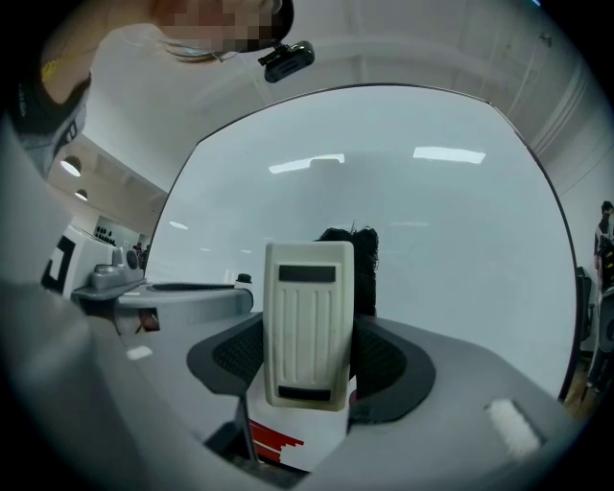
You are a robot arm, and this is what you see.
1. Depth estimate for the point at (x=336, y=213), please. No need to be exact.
8 in
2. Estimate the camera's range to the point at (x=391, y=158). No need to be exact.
8 in
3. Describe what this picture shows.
A fisheye view shows a gripper with black fingertips holding a pale, ridged block in front of a large whiteboard with some red marks near the bottom, while a person leans in at the top left.
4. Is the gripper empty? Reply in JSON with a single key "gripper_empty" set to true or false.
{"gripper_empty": false}
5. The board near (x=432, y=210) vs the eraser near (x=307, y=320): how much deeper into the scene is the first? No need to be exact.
3 in
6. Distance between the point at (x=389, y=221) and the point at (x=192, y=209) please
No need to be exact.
17 in
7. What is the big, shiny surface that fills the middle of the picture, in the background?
a whiteboard
